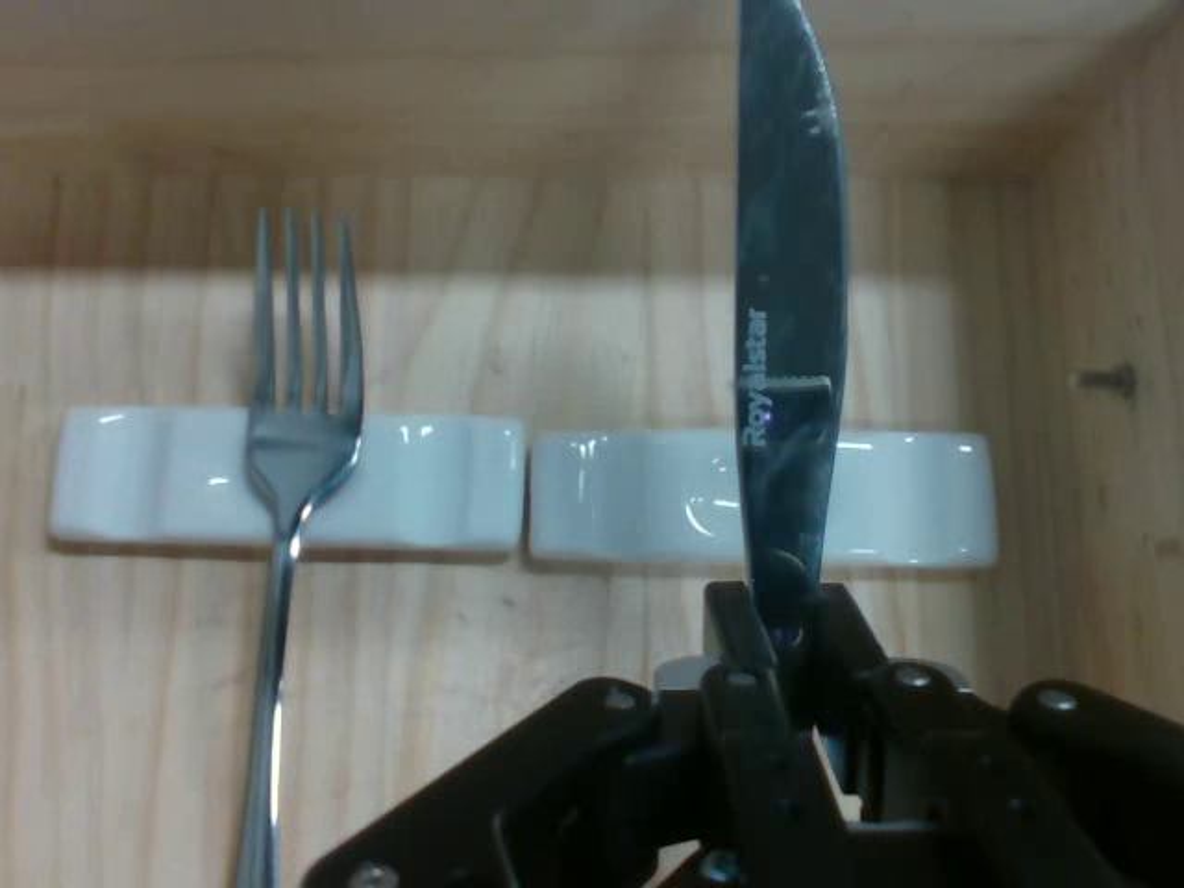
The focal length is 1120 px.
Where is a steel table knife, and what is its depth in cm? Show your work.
Location: (785, 315)
Endpoints: (737, 314), (846, 314)
Apparent size = 846 − 737 = 109 px
Actual size ≈ 1.6 cm
Depth = focal length × actual size / apparent size = 1120 × 1.6 / 109 = 16.4 cm
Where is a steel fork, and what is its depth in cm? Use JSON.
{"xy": [296, 463], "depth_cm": 26.7}
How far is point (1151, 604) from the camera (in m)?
0.234
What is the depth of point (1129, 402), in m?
0.243
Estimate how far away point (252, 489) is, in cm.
26.7
